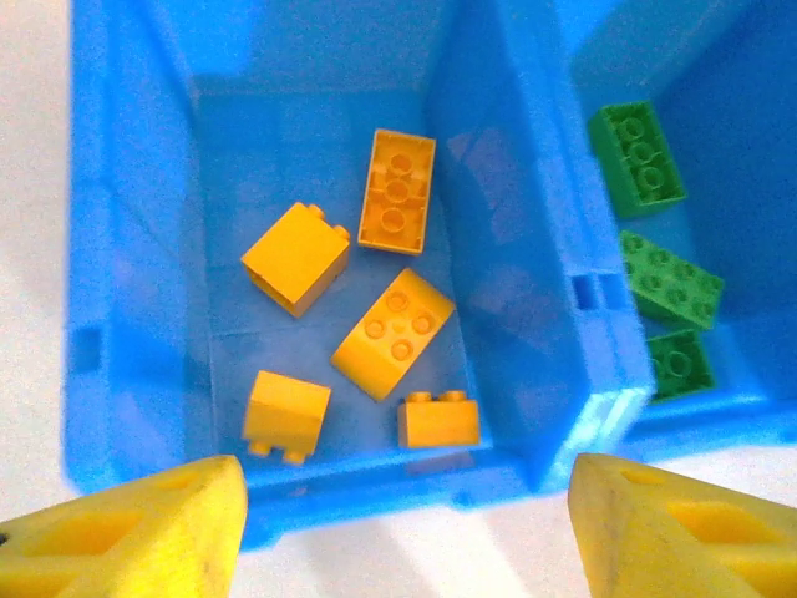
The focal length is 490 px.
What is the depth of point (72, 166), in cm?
14.1
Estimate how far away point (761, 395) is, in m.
0.248
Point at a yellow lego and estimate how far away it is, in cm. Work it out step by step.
Location: (402, 158)
Opposite edges: (367, 187), (428, 197)
Size in pixels = √((428 − 367)² + (197 − 187)²) = 62 px
Physical size ≈ 3.1 cm
Depth = focal length × physical size ÷ size in pixels = 490 × 3.1 ÷ 62 = 24.5 cm
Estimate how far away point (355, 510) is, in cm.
17.8
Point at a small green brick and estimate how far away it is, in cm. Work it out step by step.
Location: (685, 374)
Opposite edges: (669, 334), (684, 395)
Size in pixels = √((684 − 669)² + (395 − 334)²) = 63 px
Physical size ≈ 3.2 cm
Depth = focal length × physical size ÷ size in pixels = 490 × 3.2 ÷ 63 = 24.9 cm
